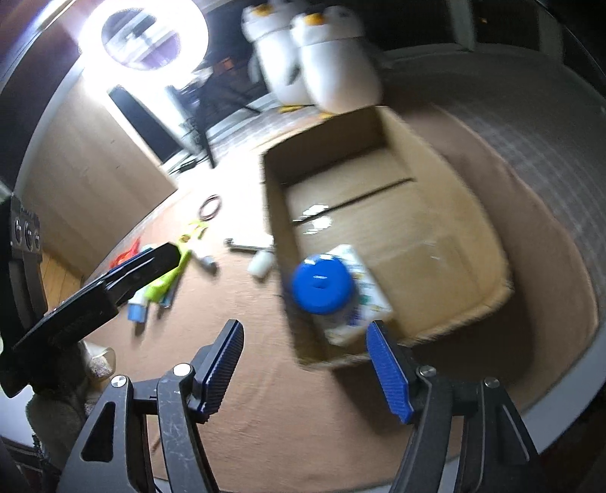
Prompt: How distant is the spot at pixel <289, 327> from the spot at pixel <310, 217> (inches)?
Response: I'd say 5.9 inches.

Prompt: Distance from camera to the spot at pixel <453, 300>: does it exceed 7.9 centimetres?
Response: yes

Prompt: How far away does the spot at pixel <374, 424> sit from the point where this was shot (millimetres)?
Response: The depth is 162 millimetres.

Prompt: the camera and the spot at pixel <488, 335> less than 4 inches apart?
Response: no

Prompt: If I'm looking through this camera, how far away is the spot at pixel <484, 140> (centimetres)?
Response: Roughly 22.9 centimetres.

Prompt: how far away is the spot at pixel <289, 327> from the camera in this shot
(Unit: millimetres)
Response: Looks like 167 millimetres.

